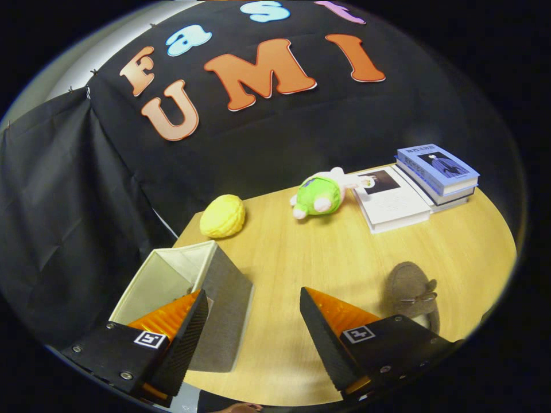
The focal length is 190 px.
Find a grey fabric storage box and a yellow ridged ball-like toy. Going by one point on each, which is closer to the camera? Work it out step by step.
Grey fabric storage box: at (217, 298), depth ≈ 27.6 cm
Yellow ridged ball-like toy: at (222, 216), depth ≈ 57.4 cm
Depths: 27.6 < 57.4
Closer: grey fabric storage box
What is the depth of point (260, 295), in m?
0.376
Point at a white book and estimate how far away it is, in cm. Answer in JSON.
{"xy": [391, 201], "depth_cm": 37.8}
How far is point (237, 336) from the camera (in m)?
0.286
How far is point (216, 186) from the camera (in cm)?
91.2
